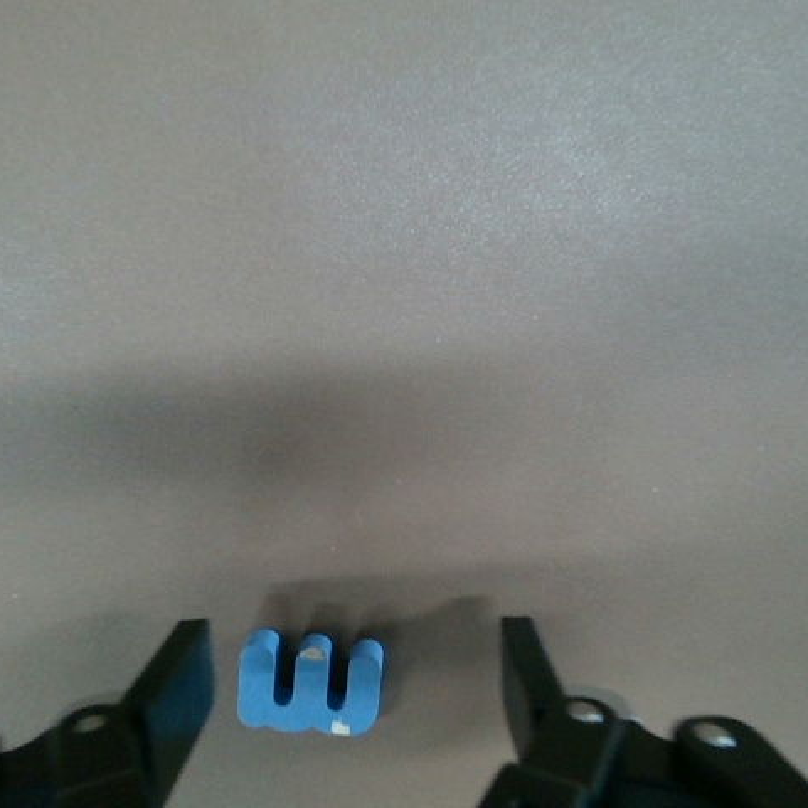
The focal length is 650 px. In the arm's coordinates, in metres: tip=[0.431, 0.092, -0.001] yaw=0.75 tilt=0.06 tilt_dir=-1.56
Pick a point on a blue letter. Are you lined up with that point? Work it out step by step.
Blue letter: pixel (310, 682)
Spot straight below the gripper: (355, 639)
Offset right in the picture ~ -0.011 m
Offset up in the picture ~ -0.009 m
Picture right, in the arm's axes = (cos(yaw), sin(yaw)) = (cos(0.75), sin(0.75)) = (0.732, 0.682)
Picture up, in the arm's axes = (-sin(yaw), cos(yaw)) = (-0.682, 0.732)
Move = offset right * picture right + offset up * picture up = -0.011 * (0.732, 0.682) + (-0.009) * (-0.682, 0.732) = (-0.002, -0.014) m
New position = tip + move = (0.431, 0.092) + (-0.002, -0.014) = (0.429, 0.078) m
Distance to move = sqrt((-0.002)**2 + (-0.014)**2) = 0.014 m
Lined up (within 0.02 m)? 0.014 < 0.02, so yes
